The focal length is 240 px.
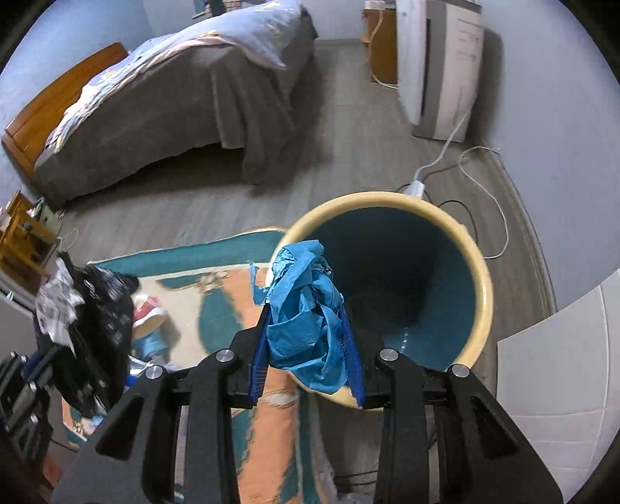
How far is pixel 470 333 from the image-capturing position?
203 millimetres

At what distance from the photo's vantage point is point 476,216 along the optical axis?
55.9 centimetres

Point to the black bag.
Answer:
[97,306]

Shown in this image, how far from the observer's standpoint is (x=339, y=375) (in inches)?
3.75

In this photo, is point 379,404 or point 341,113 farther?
point 341,113

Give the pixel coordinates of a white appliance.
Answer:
(438, 62)

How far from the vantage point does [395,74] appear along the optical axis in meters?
1.021

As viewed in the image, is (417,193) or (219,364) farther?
(417,193)

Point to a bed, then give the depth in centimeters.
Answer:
(186,101), 54.0 centimeters

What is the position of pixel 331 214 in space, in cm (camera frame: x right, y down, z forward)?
(3.1, -5.0, 30.2)

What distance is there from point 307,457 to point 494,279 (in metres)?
0.562

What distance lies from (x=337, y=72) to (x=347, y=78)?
17.8 cm

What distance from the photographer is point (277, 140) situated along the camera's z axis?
743 millimetres

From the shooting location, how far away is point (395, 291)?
16.85 inches

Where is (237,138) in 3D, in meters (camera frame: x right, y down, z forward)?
(-0.200, -0.331, 0.612)

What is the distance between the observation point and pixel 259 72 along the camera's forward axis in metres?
0.547

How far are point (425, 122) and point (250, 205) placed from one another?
70.4 cm

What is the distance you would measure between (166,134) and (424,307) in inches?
35.25

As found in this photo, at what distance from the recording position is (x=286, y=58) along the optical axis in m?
0.761
